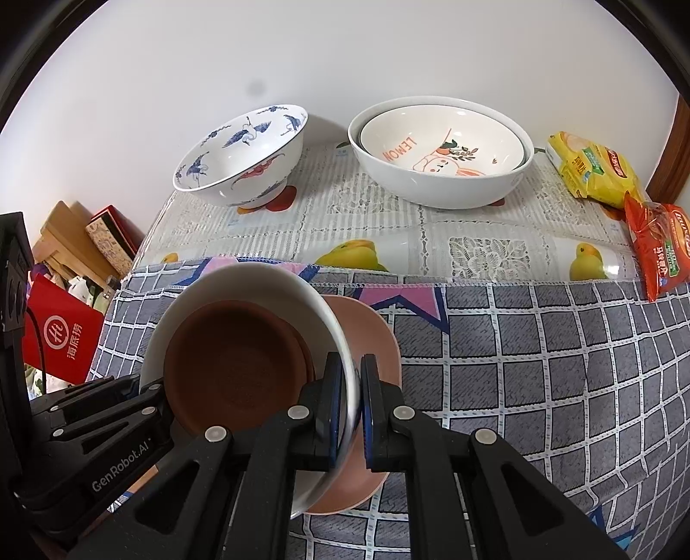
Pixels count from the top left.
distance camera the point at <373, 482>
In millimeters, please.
120mm.

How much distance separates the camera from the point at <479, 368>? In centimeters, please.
17.4cm.

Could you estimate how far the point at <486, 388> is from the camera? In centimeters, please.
16.6cm.

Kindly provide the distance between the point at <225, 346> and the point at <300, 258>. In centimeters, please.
14.0cm.

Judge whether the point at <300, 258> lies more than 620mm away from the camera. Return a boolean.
False

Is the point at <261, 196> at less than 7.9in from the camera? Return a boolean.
False

